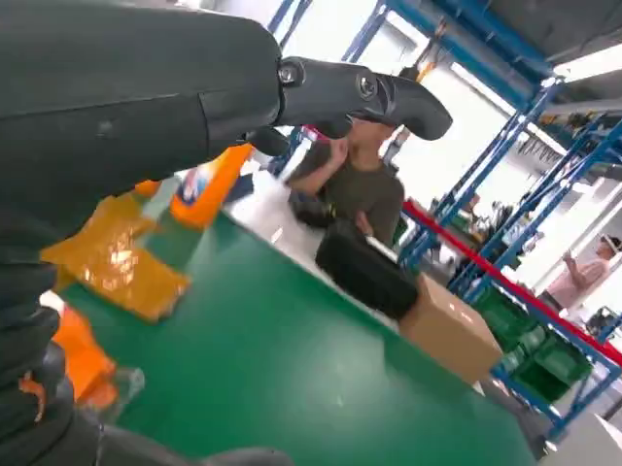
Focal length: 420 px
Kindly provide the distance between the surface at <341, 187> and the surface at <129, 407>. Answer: About 117 centimetres.
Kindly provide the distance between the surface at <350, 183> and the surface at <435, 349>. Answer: About 73 centimetres.
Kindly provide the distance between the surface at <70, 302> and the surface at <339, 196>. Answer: About 110 centimetres.
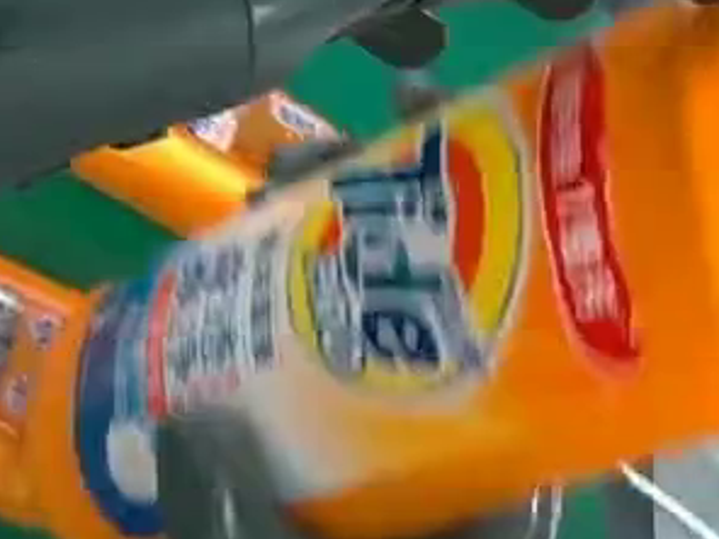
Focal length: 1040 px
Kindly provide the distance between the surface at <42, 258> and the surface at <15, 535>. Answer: About 11 centimetres.
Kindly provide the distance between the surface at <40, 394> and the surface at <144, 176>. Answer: About 13 centimetres.
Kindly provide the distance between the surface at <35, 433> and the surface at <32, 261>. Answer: About 13 centimetres.
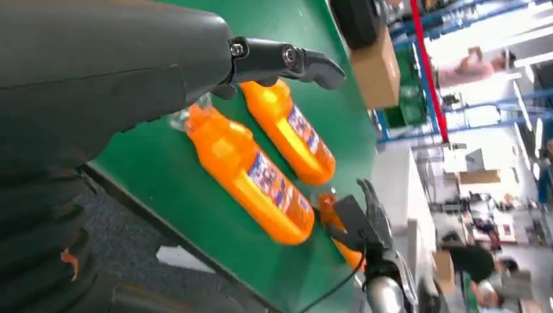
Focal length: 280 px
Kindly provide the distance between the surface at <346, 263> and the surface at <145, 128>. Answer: About 61 centimetres.
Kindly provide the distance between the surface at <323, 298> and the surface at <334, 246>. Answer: About 13 centimetres.
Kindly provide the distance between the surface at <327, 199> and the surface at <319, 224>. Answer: About 7 centimetres.
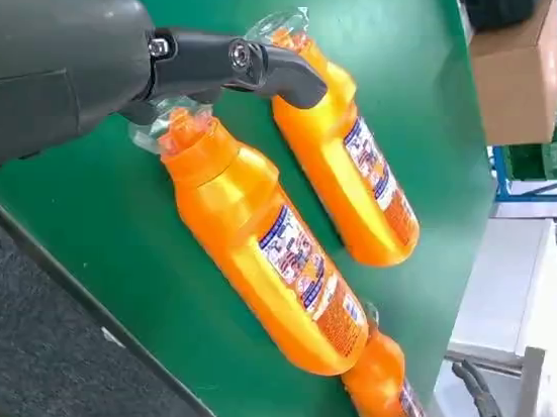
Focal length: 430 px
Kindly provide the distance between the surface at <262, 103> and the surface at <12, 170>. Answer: About 23 centimetres.
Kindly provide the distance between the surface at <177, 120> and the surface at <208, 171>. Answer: About 4 centimetres.
